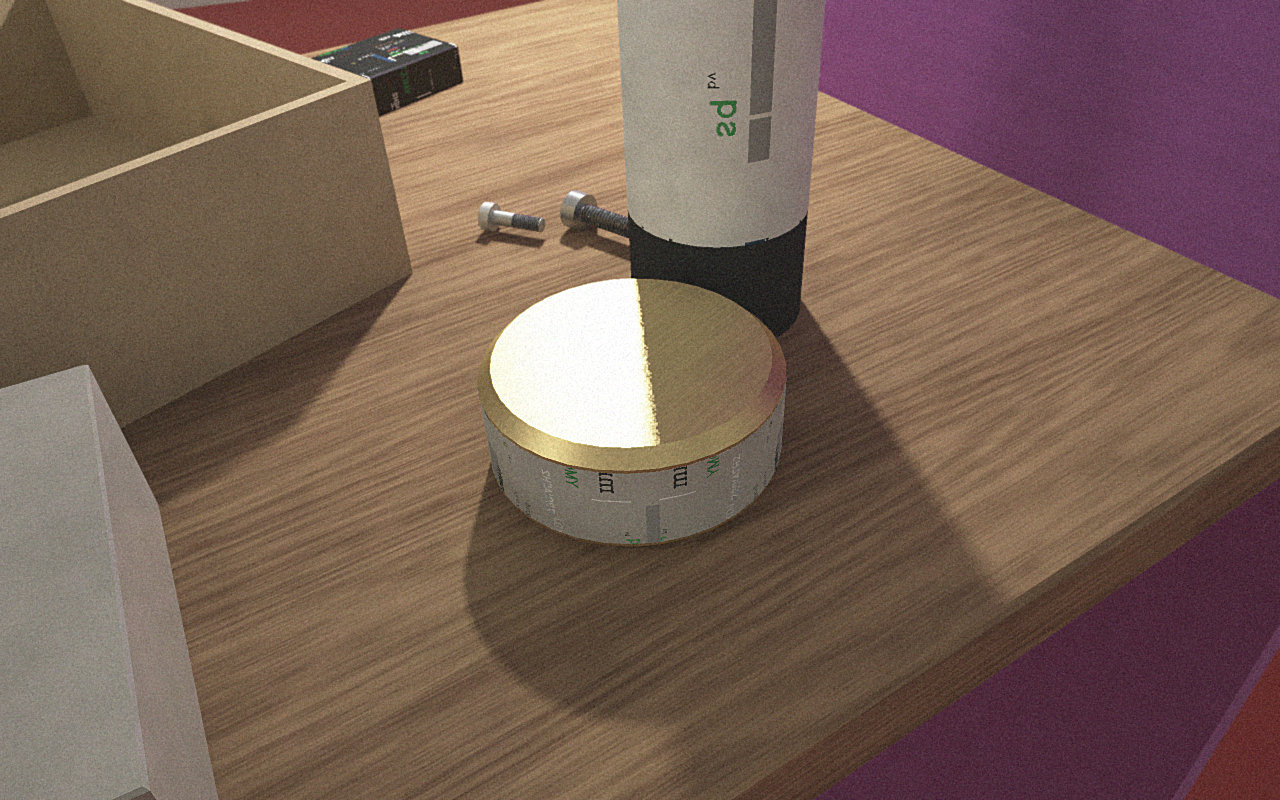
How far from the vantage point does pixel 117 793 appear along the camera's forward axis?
5.87 inches

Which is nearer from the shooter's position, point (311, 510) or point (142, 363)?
point (311, 510)

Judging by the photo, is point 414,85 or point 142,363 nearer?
point 142,363

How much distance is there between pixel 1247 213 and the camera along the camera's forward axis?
0.330m

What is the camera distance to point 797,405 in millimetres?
297

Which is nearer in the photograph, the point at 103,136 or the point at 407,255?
the point at 407,255

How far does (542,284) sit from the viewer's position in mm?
357

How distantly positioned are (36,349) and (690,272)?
19.1 centimetres

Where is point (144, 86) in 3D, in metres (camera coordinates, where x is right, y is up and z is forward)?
(-0.224, 0.142, 0.432)

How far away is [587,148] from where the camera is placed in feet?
1.471

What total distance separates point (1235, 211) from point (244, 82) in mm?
366

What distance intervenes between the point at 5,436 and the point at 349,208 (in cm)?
14.4

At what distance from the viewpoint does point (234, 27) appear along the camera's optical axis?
267.3 centimetres

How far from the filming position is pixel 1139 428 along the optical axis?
28.2 centimetres

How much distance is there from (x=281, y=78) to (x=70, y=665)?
0.800 ft

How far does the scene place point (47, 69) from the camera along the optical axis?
1.544 feet

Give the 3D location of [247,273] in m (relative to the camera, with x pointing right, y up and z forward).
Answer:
(-0.128, 0.041, 0.312)

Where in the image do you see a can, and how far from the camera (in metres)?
[633,411], 0.242 metres
